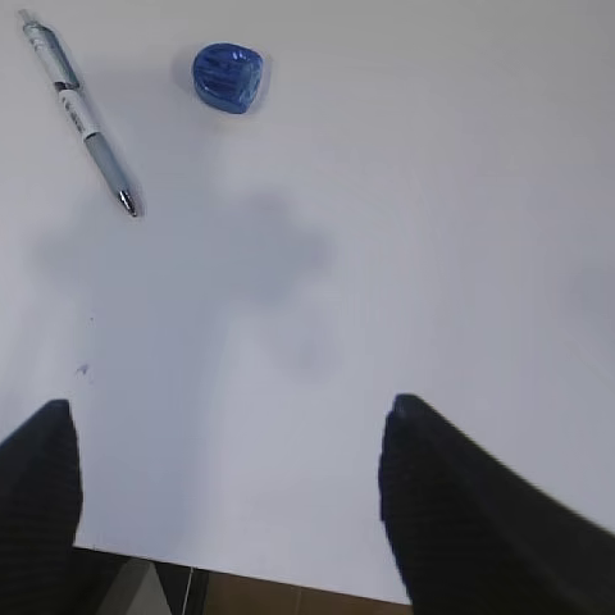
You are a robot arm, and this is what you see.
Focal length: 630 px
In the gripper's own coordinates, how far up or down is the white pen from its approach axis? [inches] Up 1.9 in.
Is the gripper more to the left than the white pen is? No.
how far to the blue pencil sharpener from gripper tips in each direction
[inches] Right 0.3 in / up 1.3 in / forward 11.8 in.
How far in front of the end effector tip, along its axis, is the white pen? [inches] About 12.6 in.
